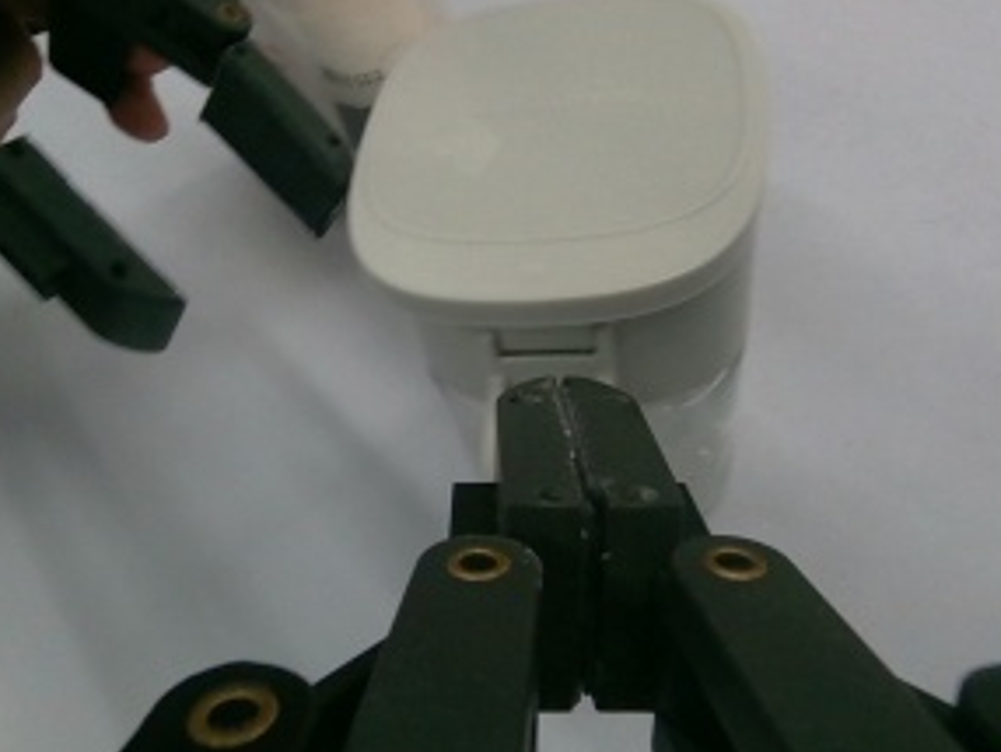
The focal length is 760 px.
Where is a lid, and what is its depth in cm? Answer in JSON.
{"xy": [558, 183], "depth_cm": 13.3}
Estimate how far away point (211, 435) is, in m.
0.264
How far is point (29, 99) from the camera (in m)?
0.421
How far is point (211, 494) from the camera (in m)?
0.250
